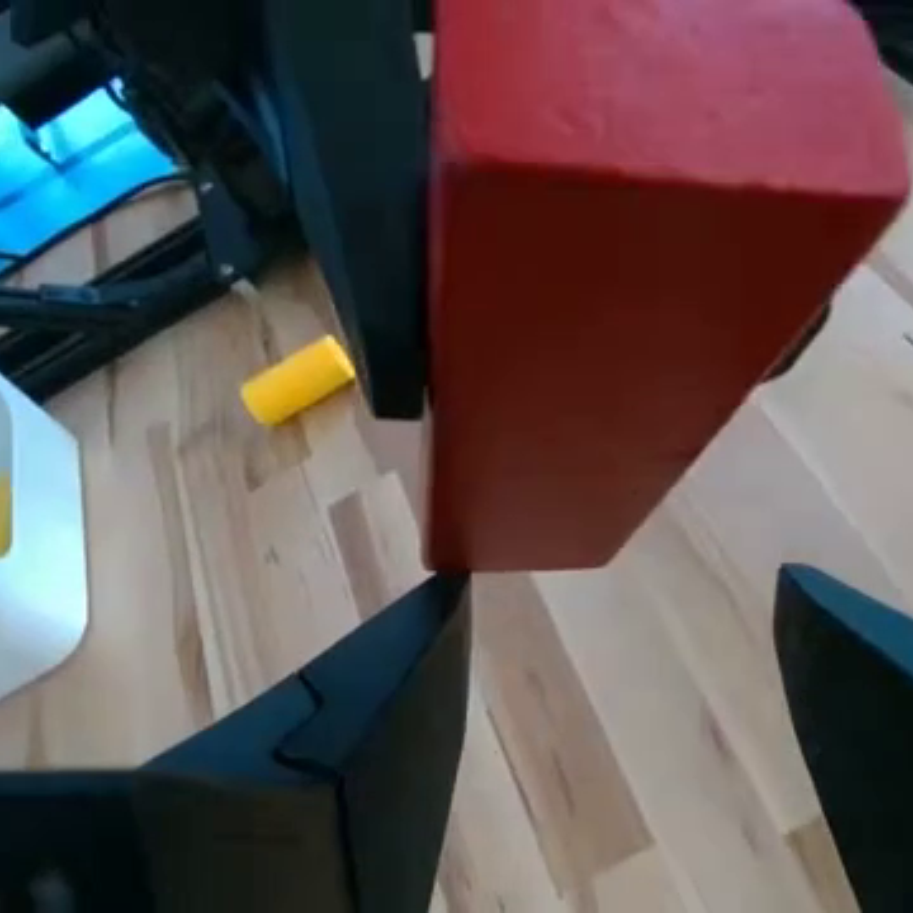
<question>Reading this photo right to left, which comes first, the yellow block @ (x=315, y=371) or the red block @ (x=670, y=173)?</question>
<answer>the red block</answer>
<question>If this photo were converted to a disparity image with closer points shown lighter, which would be darker, the yellow block @ (x=315, y=371) or the red block @ (x=670, y=173)?</question>
<answer>the yellow block</answer>
<question>If someone looks at a mirrored copy of this photo, which side, left or right, should they search for the yellow block @ (x=315, y=371)?</question>
<answer>right</answer>
<question>Towing the red block @ (x=670, y=173) and the yellow block @ (x=315, y=371) away from the lens together, is the yellow block @ (x=315, y=371) the trailing one?</question>
<answer>no</answer>
